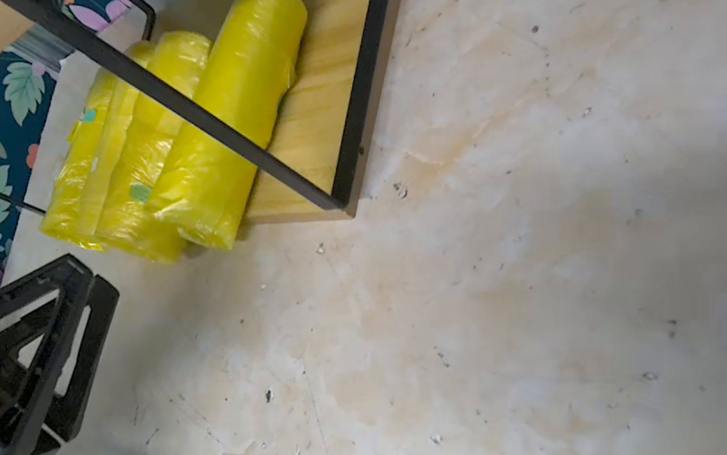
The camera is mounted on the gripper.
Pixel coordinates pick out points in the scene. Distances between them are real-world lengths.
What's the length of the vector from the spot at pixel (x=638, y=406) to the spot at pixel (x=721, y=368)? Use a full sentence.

In the real scene, the spot at pixel (x=638, y=406) and the spot at pixel (x=721, y=368) are separated by 26 mm, point to point.

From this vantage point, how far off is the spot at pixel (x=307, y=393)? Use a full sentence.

The distance from the camera to the spot at pixel (x=307, y=393) is 271 mm.

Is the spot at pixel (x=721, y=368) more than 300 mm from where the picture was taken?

no

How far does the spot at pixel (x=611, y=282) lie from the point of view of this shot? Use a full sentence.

From the viewpoint of this photo, the spot at pixel (x=611, y=282) is 211 mm away.

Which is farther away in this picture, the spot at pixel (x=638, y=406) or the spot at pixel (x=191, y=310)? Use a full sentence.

Ranking the spot at pixel (x=638, y=406) and the spot at pixel (x=191, y=310) by depth, the farther comes out as the spot at pixel (x=191, y=310).

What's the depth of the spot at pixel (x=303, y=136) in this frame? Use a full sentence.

From the lens, the spot at pixel (x=303, y=136) is about 326 mm away.

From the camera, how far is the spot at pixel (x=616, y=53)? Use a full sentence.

From the viewpoint of this photo, the spot at pixel (x=616, y=53) is 244 mm away.

